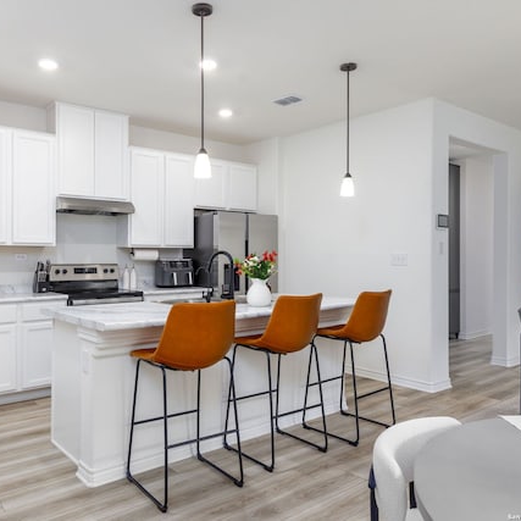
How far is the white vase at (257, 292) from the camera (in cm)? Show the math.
Opposite edges: (258, 278), (258, 307)
True span ≈ 19.6 cm
Apparent span = 307 - 278 = 29 px
Focal length ≈ 490 px
Distance from the camera = focal length · true span / apparent span = 490 · 19.6 / 29 = 331.2 cm
